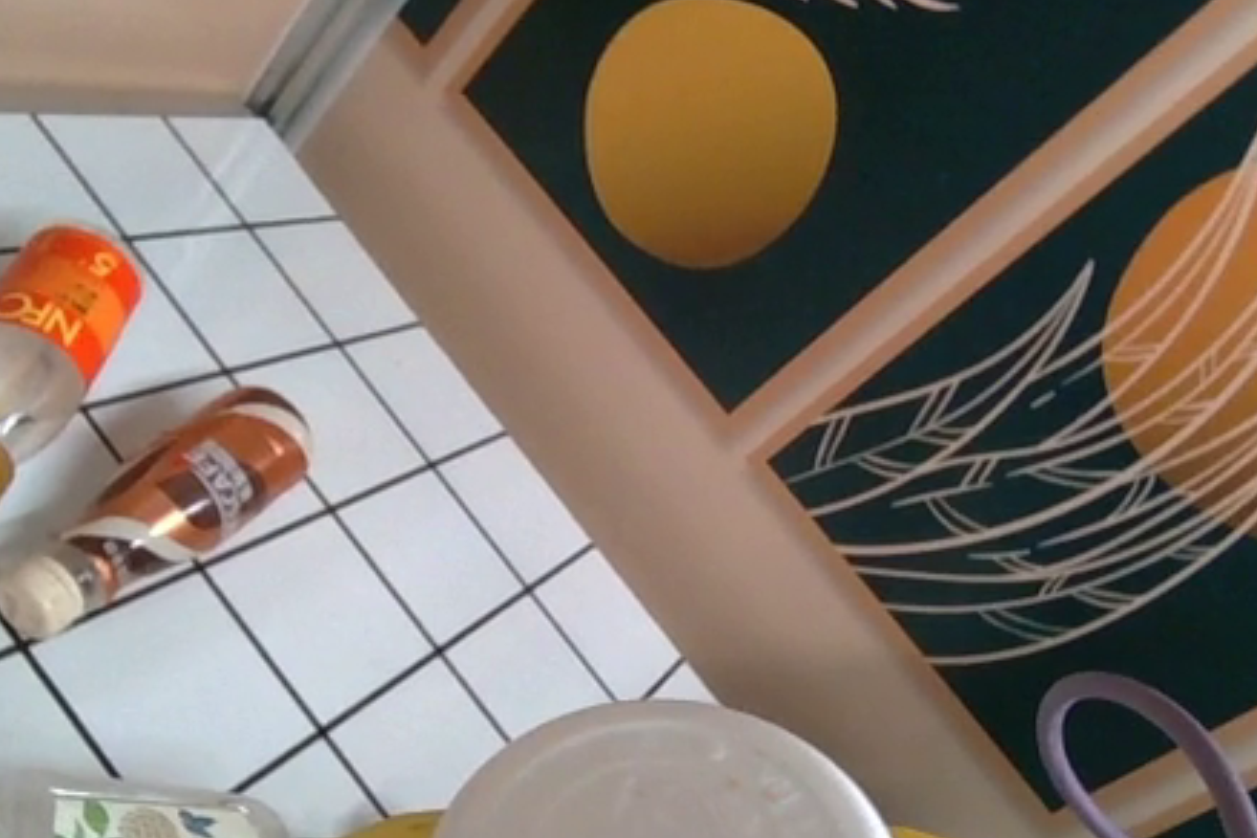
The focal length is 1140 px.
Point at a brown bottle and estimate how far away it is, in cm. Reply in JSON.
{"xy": [213, 472], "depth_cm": 51.7}
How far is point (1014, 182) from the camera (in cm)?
68.0
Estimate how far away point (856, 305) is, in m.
0.741
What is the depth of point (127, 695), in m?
0.485
